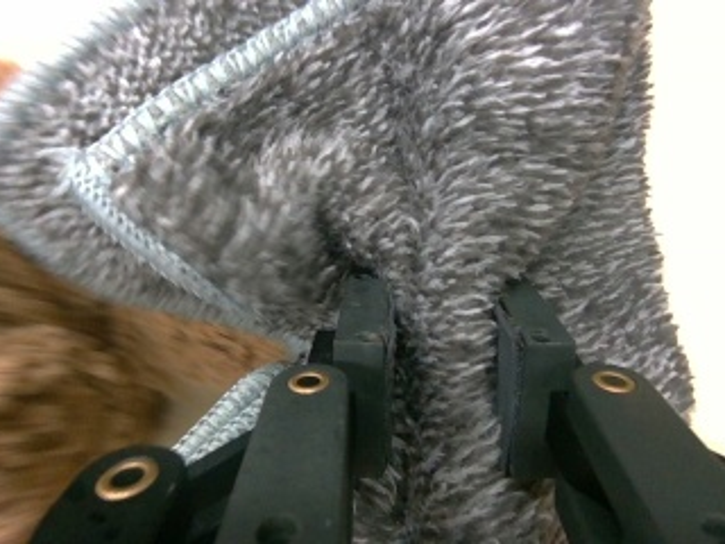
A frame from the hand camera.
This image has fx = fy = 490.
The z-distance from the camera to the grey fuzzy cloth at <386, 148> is 0.090 m.
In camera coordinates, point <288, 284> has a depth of 0.096 m.
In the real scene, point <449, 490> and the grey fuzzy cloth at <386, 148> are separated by 0.061 m, point to point.
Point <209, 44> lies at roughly 0.088 m from the camera.
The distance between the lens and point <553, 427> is 0.072 m.
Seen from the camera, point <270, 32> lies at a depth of 0.086 m.
